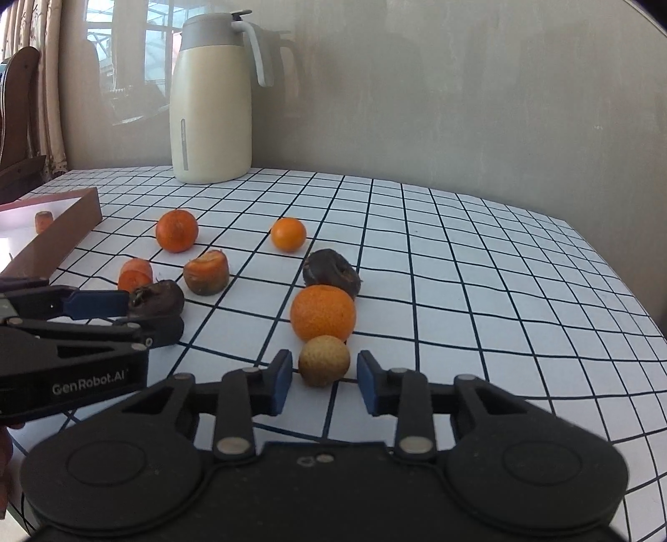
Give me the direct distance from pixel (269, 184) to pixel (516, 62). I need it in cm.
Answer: 45.7
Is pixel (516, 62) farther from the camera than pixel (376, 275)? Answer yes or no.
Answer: yes
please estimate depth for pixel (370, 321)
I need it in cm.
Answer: 20.9
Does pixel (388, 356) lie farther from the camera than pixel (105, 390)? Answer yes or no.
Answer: yes
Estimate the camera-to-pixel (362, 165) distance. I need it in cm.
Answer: 49.5
